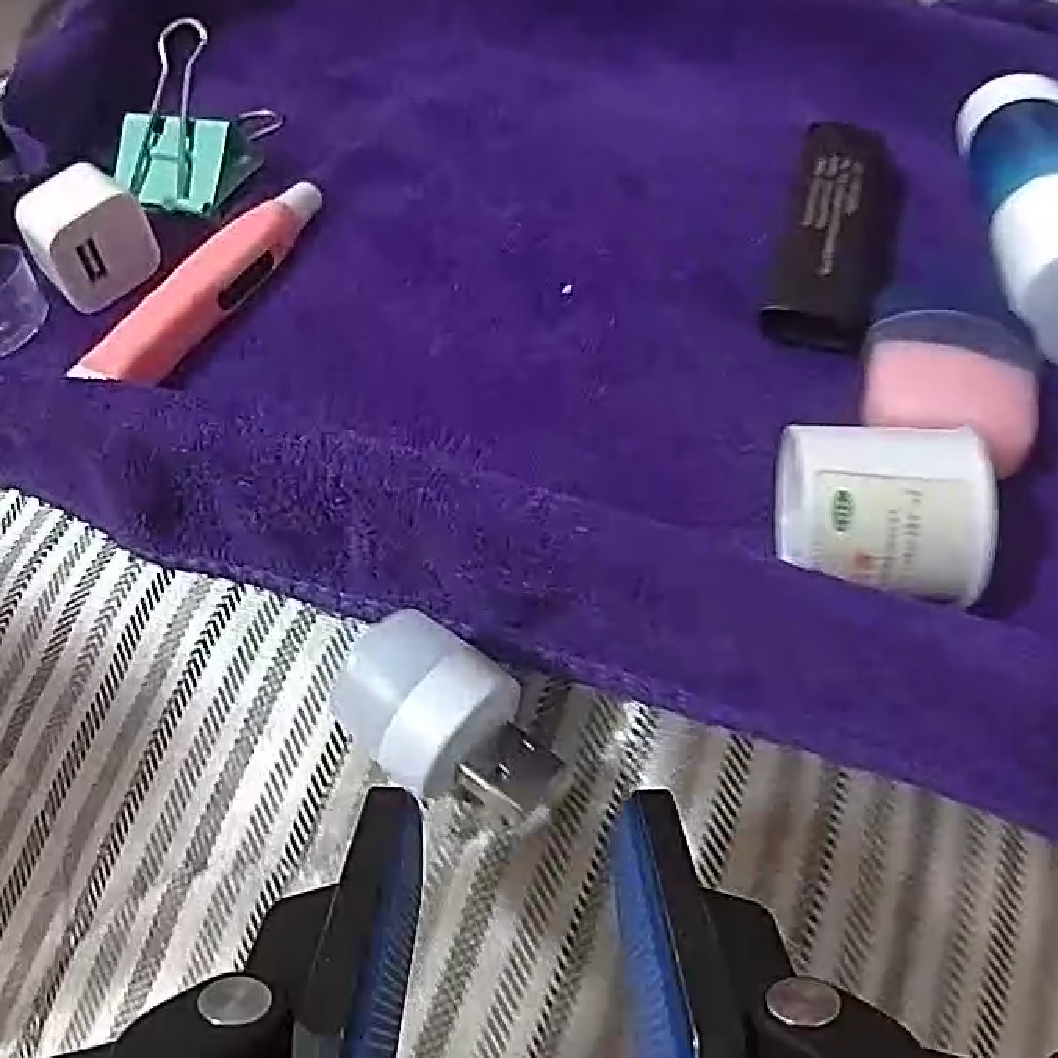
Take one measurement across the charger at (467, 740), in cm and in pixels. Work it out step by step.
Actual size ≈ 3.7 cm
Endpoints: (352, 651), (545, 801)
Apparent size = √((545 - 352)² + (801 - 651)²) = 244 px
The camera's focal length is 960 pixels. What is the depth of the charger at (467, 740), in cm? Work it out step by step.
Distance = focal length · actual size / apparent size = 960 · 3.7 / 244 = 14.6 cm
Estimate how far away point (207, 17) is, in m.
0.281
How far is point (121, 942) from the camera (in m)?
0.140
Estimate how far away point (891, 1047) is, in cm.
6.9
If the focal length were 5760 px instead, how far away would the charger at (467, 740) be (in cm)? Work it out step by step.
Distance = focal length · actual size / apparent size = 5760 · 3.7 / 244 = 87.3 cm
